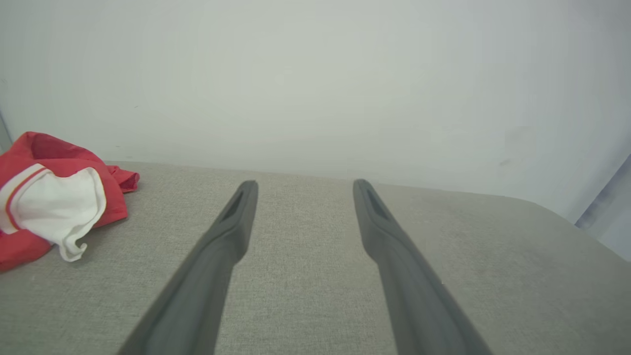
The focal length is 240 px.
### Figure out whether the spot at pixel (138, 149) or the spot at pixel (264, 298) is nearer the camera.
The spot at pixel (264, 298)

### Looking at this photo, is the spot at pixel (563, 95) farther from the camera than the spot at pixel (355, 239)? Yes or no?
Yes

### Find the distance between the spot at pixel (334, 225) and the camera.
~13 inches

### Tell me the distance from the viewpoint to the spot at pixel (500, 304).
~10 inches

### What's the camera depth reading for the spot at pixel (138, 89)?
~21 inches

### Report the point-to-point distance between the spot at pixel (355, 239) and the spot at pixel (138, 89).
~23 inches

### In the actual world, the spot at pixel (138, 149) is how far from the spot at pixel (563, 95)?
~46 inches

